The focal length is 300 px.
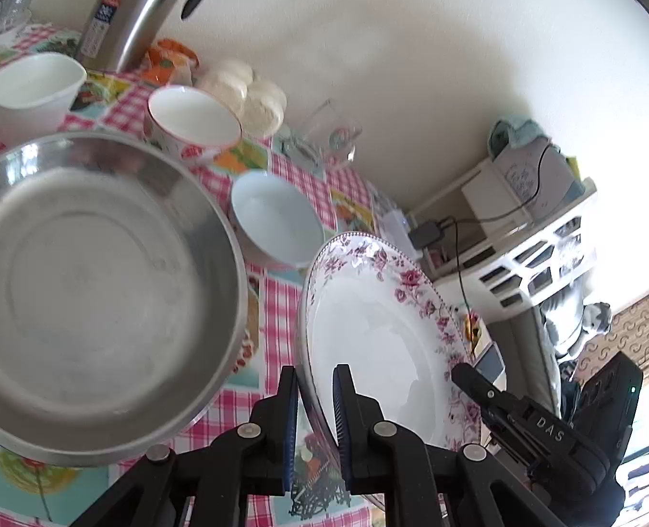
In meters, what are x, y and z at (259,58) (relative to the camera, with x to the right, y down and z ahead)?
(-0.117, -0.402, 0.460)

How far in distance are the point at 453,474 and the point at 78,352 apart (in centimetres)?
19.5

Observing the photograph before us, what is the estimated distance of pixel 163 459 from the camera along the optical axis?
0.055 metres

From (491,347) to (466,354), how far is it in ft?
1.119

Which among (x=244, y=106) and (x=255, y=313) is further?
(x=244, y=106)

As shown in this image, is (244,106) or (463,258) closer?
(244,106)

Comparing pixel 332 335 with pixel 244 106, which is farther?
pixel 244 106

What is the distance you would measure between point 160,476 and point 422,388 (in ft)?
0.607

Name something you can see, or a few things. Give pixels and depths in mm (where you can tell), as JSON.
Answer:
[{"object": "light blue bowl", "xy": [279, 218], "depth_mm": 326}, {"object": "plain white bowl", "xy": [32, 93]}, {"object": "large steel bowl", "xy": [73, 285], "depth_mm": 140}, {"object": "red-rimmed white bowl", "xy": [193, 117], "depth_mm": 301}]

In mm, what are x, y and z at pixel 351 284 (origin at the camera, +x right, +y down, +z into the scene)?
(18, 14, 193)

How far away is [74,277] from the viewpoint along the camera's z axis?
5.63 inches

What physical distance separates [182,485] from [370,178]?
739 mm

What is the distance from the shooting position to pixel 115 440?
96mm

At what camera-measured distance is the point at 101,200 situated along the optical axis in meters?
0.176

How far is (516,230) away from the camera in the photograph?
0.553m

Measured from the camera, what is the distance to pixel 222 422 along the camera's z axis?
7.65 inches

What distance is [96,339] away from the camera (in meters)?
0.137

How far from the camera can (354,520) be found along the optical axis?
213mm
